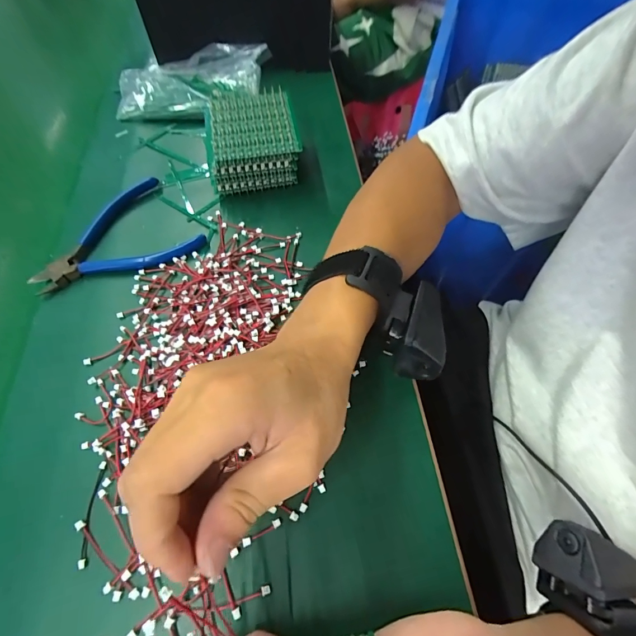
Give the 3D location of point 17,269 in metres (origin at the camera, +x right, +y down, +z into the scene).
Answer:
(-1.060, -0.172, 1.234)

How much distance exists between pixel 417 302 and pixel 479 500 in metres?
0.23

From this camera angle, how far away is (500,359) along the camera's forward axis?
1.325 ft

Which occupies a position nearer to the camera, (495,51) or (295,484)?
(295,484)

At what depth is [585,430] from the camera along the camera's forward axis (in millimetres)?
313

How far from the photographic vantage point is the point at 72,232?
131.9 centimetres

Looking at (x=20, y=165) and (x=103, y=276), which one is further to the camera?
(x=20, y=165)

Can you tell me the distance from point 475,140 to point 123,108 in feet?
1.35

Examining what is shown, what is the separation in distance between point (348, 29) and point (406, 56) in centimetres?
15.9

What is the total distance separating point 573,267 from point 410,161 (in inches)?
5.84

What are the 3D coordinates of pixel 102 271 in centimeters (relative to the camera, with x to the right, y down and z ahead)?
(-19.4, -4.2, 31.7)

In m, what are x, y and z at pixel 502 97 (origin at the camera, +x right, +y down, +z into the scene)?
(0.131, -0.157, 0.251)

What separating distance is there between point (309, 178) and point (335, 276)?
188mm

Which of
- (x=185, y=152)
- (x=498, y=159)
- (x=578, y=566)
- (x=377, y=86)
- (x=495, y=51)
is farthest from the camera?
(x=377, y=86)

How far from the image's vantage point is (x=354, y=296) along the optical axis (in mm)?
208

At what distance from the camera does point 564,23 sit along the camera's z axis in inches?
30.46

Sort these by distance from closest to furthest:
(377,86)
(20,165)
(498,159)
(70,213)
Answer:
(498,159) < (377,86) < (20,165) < (70,213)

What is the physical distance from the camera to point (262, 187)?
13.86 inches

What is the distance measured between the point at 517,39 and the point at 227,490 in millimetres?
1046

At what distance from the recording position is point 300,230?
0.33 metres

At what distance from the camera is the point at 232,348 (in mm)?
267

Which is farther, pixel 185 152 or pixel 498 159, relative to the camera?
pixel 185 152

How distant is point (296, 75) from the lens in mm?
458
